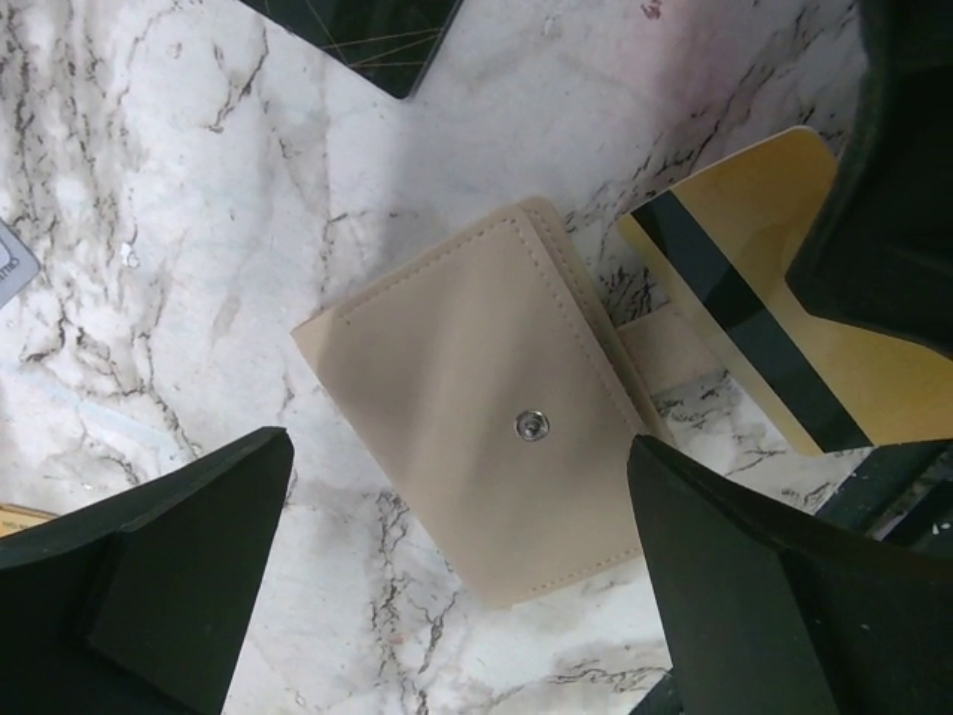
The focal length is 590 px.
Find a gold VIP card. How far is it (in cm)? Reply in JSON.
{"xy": [719, 239], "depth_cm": 12.9}
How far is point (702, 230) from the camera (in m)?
0.130
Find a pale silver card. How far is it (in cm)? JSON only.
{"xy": [18, 264], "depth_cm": 17.9}
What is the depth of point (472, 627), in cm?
21.2
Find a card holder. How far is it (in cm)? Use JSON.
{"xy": [478, 368], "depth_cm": 15.0}
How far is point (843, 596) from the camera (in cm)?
6.0
